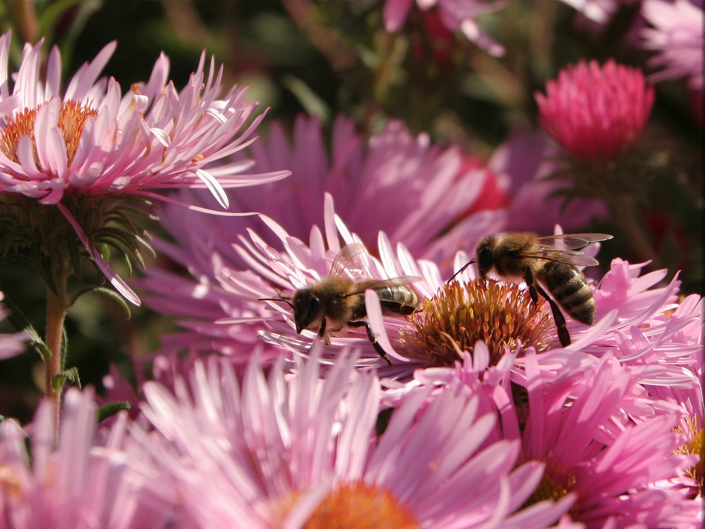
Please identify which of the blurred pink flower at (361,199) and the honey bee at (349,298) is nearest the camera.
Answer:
The honey bee is in front.
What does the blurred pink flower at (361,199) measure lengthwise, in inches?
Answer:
close to 2.0 in
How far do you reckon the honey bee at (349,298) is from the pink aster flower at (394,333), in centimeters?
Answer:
The distance is about 0.9 cm.
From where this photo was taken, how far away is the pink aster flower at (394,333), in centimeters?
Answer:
Around 12.1 cm.
